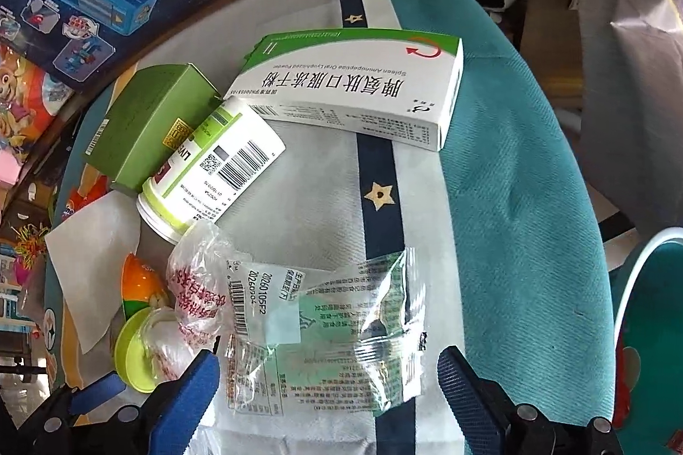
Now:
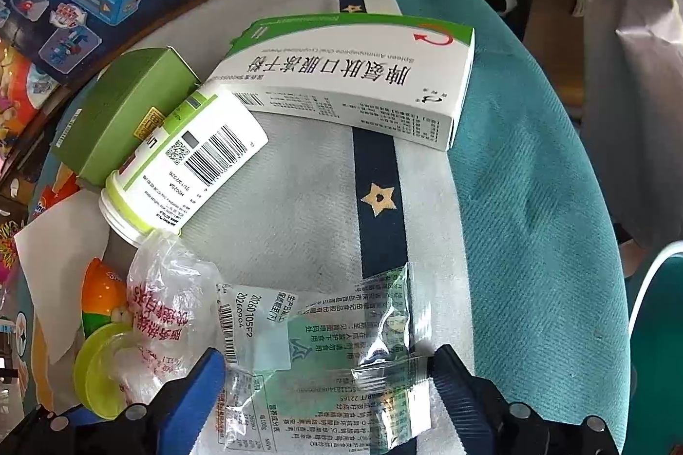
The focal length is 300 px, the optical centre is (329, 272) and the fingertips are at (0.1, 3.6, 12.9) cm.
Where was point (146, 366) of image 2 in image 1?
[183, 339]
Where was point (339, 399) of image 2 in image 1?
[341, 368]
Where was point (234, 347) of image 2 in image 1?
[245, 320]
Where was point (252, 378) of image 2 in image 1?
[264, 350]
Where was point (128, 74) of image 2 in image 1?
[153, 89]
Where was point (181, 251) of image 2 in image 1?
[222, 242]
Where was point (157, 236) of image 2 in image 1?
[196, 231]
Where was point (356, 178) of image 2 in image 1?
[360, 178]
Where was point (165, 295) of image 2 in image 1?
[207, 280]
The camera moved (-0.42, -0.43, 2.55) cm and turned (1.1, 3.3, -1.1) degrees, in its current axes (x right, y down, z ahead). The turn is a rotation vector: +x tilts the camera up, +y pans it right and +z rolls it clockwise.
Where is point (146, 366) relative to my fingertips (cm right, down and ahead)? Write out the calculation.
Match in image 1: (183, 339)
Lens distortion: too large to triangulate
Depth ≈ 11.0 cm
Right of the camera ≈ -8.1 cm
Down from the camera ≈ 4.2 cm
Offset = (right, down, depth) - fingertips = (-8.1, 4.2, 11.0) - (0.1, 3.6, 12.9) = (-8.2, 0.6, -1.9) cm
If I closed now, would that point be between the fingertips? no
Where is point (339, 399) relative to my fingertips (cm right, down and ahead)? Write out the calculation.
Match in image 1: (341, 368)
Lens distortion: too large to triangulate
Depth ≈ 10.7 cm
Right of the camera ≈ 0.4 cm
Down from the camera ≈ 4.8 cm
Offset = (right, down, depth) - fingertips = (0.4, 4.8, 10.7) - (0.1, 3.6, 12.9) = (0.3, 1.2, -2.2) cm
If I closed now, would that point be between the fingertips? yes
